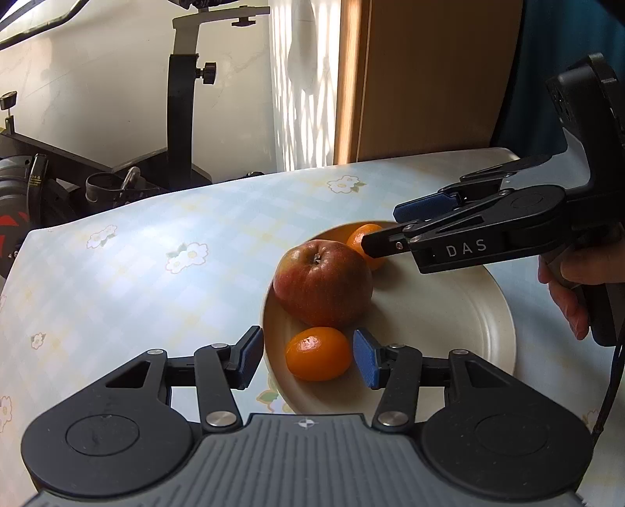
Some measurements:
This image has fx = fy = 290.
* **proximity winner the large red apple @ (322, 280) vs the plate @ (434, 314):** The large red apple.
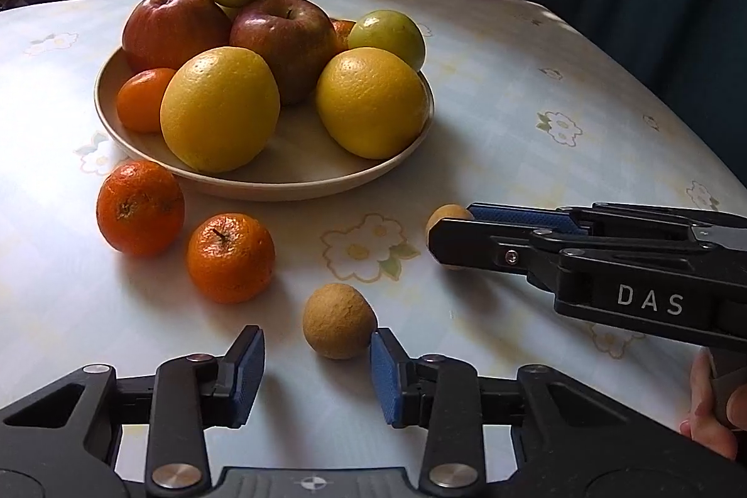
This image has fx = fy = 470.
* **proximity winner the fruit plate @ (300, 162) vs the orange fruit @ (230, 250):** The orange fruit.
